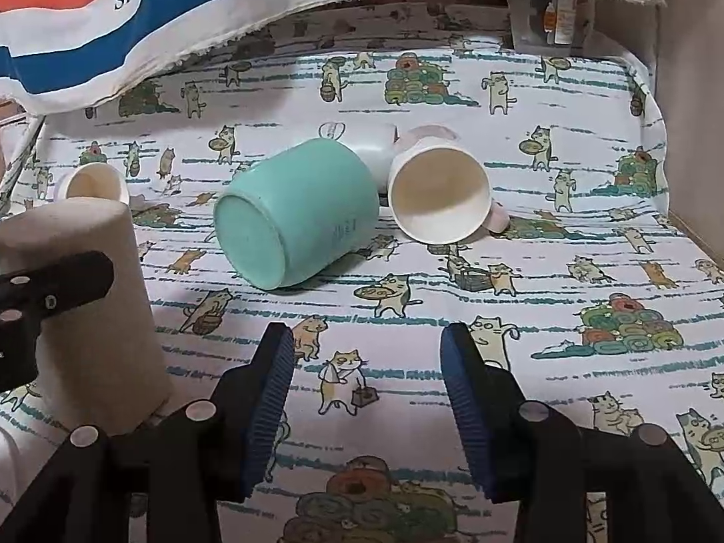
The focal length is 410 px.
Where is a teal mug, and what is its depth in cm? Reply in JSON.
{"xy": [303, 208], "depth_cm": 24.7}
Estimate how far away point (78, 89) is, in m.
0.442
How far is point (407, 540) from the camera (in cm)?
12.2
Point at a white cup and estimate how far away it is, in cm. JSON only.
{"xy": [95, 178], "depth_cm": 37.1}
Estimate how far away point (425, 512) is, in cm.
13.3
